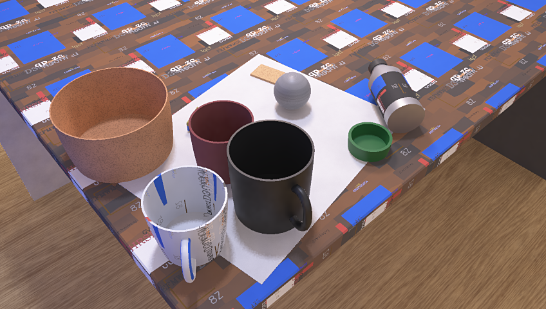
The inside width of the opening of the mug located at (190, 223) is 8.7 centimeters.
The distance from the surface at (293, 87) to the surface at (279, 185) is 23.0 centimeters.
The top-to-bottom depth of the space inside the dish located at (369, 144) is 1.8 centimeters.
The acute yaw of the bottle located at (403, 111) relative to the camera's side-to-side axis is 81 deg.
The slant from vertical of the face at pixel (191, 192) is 6 deg.
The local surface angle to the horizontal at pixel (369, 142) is 0 deg.
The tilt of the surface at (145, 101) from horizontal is 85 deg.
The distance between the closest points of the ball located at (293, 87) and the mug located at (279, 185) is 12.2 centimeters.
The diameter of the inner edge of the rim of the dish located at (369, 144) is 5.3 centimeters.
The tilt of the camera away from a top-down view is 45 deg.
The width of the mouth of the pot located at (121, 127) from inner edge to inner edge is 14.6 centimeters.
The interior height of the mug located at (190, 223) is 7.3 centimeters.
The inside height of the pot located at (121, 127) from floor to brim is 8.1 centimeters.
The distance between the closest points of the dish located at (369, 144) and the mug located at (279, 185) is 9.3 centimeters.
